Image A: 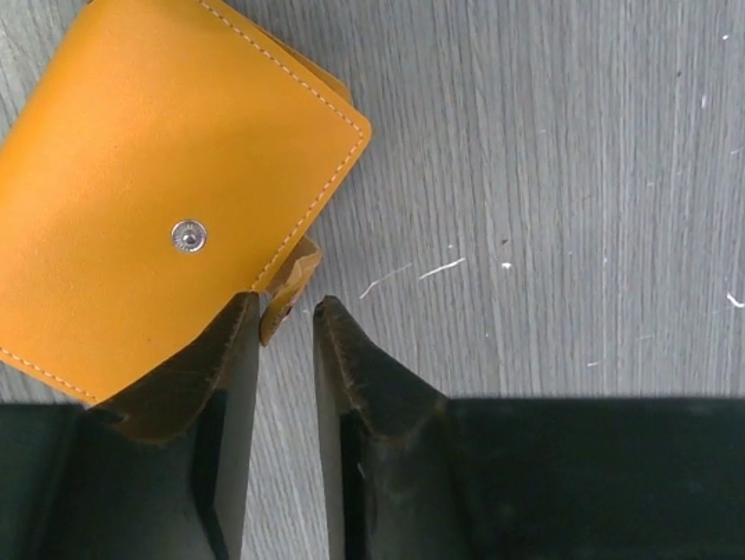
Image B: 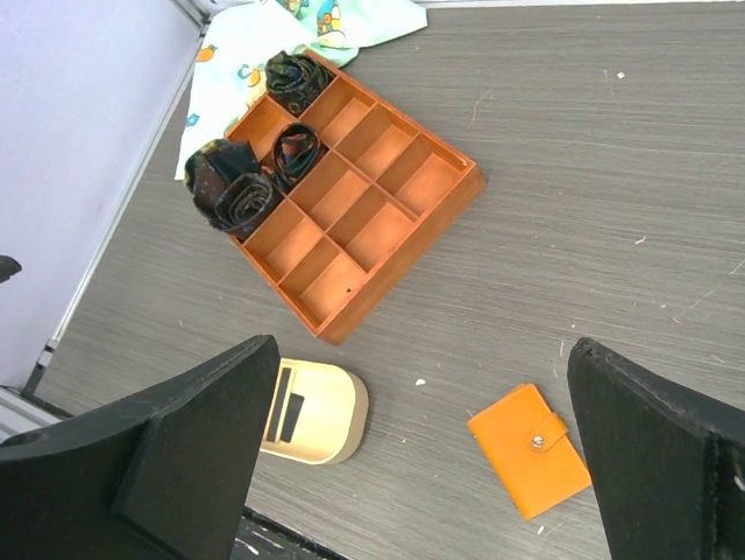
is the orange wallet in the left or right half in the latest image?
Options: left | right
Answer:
right
